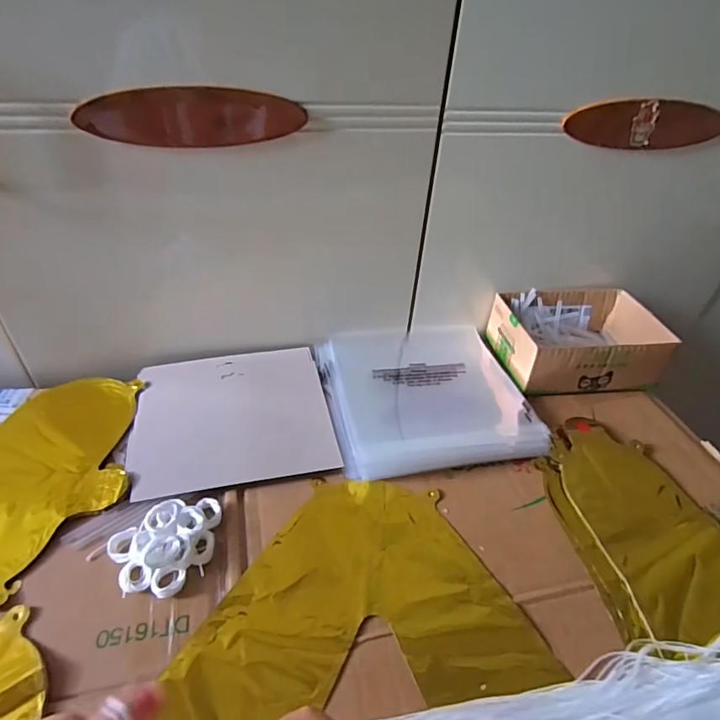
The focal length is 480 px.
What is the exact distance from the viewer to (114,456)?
47.6 cm

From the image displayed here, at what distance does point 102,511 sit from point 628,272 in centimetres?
72.1

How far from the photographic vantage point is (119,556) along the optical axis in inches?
15.60

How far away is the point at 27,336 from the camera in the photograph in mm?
540

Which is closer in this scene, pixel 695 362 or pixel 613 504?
pixel 613 504

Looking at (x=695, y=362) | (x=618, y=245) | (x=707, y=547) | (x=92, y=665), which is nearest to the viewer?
(x=92, y=665)

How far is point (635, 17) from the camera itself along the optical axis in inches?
23.88

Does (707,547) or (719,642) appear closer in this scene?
(719,642)

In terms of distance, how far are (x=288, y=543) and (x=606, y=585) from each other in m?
0.268

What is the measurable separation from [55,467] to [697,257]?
82.4 centimetres

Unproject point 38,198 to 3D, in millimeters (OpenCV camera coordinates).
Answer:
(-316, -158, 474)

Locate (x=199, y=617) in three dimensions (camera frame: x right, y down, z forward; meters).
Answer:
(-0.121, 0.194, 0.363)

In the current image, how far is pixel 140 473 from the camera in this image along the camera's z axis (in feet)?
1.482

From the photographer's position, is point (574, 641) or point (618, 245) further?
point (618, 245)

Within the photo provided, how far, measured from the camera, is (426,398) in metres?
0.553

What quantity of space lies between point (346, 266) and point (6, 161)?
357 mm

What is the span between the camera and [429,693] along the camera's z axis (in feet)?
1.101

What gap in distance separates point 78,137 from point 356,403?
1.227ft

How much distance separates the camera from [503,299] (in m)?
0.622

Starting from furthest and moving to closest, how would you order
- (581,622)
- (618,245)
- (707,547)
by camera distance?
(618,245) > (707,547) > (581,622)

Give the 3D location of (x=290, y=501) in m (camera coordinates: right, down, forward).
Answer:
(-0.064, 0.132, 0.448)

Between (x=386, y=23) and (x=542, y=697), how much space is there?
0.792 metres

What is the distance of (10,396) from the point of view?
538 millimetres
